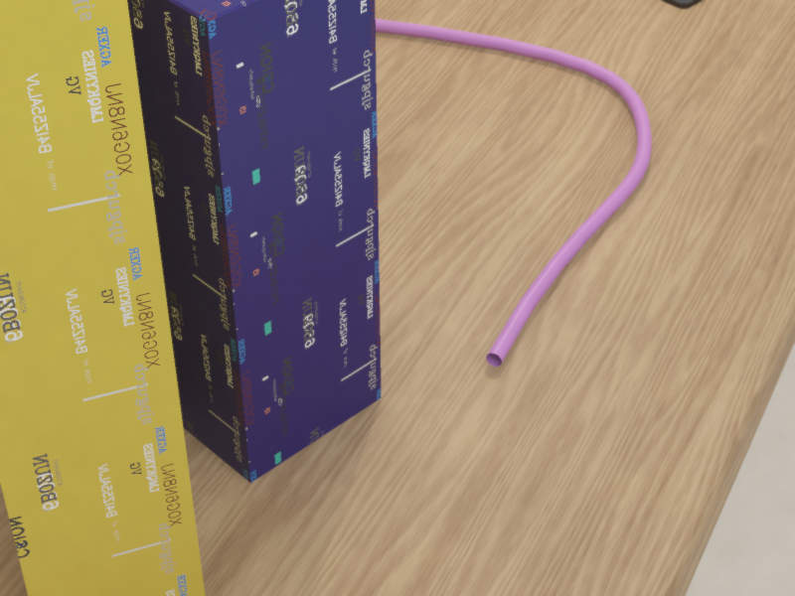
Of the surface at (741, 437) and the surface at (184, 174), the more distant from the viewpoint is the surface at (741, 437).
Along the camera's viewing axis, the surface at (54, 318) is 41 cm out.
The surface at (265, 267) sits 51 cm from the camera.
The estimated depth of the surface at (0, 513) from the camera is 56 cm.
The real-world distance between the surface at (49, 519) and the surface at (741, 437) is approximately 27 cm.
The surface at (398, 280) lies at roughly 66 cm from the camera.
The distance separating the surface at (184, 174) and the surface at (265, 267) is roughly 4 cm.
